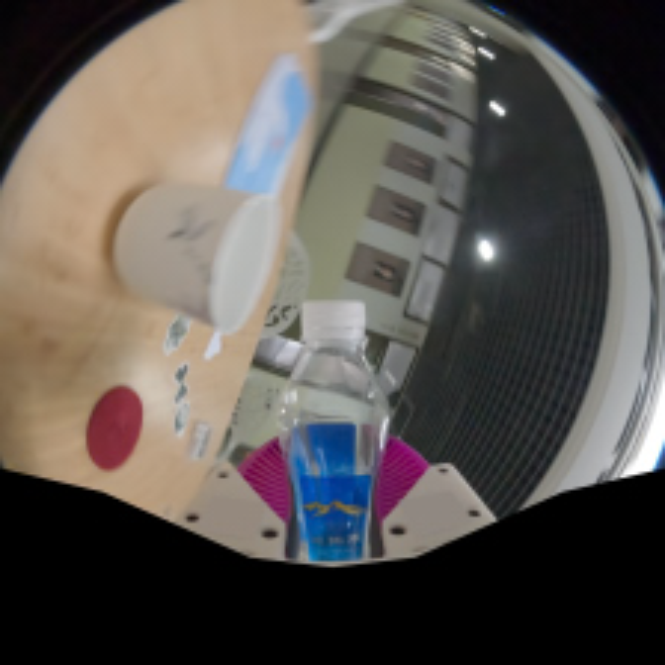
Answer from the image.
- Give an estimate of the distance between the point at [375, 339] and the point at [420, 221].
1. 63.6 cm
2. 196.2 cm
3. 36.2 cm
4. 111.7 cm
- 2
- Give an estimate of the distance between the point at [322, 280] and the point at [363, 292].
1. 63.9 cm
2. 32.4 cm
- 1
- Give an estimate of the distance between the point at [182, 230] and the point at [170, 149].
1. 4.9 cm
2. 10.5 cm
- 2
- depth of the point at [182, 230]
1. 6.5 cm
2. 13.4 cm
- 2
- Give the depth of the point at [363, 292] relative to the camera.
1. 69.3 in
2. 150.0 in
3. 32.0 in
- 2
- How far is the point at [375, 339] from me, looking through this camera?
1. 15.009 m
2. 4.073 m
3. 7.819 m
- 2
